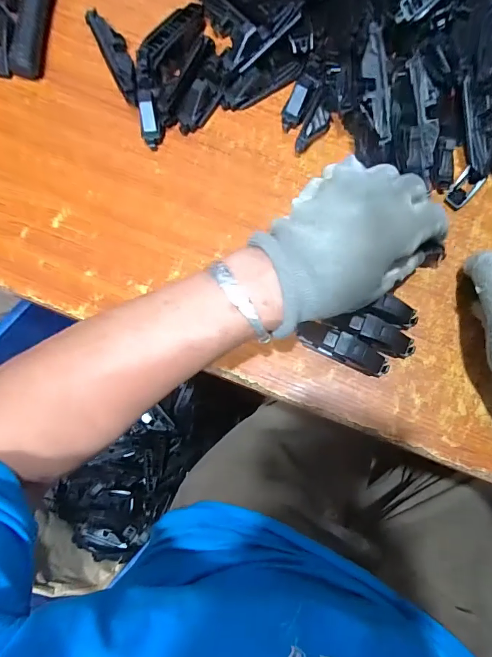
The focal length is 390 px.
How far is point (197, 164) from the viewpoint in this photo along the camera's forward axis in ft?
1.241

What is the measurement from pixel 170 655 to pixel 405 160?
14.49 inches

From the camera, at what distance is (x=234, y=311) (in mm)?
256

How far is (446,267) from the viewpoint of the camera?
0.324m

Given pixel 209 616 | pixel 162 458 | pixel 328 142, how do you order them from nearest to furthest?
pixel 209 616
pixel 328 142
pixel 162 458

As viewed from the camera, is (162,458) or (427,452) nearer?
(427,452)

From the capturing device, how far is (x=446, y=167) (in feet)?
1.106

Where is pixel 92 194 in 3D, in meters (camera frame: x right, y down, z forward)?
(-0.123, -0.103, 0.382)

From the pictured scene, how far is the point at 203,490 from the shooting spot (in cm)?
40.0

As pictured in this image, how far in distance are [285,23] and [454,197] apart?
190 millimetres

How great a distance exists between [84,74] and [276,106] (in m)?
0.169

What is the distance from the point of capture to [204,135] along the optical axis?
1.264 ft

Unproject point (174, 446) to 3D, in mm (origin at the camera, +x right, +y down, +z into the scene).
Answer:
(-125, 221, 708)

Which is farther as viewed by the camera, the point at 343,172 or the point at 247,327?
the point at 343,172

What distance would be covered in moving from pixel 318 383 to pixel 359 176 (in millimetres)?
149

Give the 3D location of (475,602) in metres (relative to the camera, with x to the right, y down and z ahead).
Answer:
(0.232, 0.277, 0.324)

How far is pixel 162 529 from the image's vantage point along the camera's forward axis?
403 millimetres

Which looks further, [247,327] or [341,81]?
[341,81]

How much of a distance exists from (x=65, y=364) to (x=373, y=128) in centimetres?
28.2

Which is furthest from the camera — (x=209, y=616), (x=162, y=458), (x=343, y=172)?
(x=162, y=458)

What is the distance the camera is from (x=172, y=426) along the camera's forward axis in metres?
0.728

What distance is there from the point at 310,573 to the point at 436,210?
0.309 metres

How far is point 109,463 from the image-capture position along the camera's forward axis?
0.715 metres
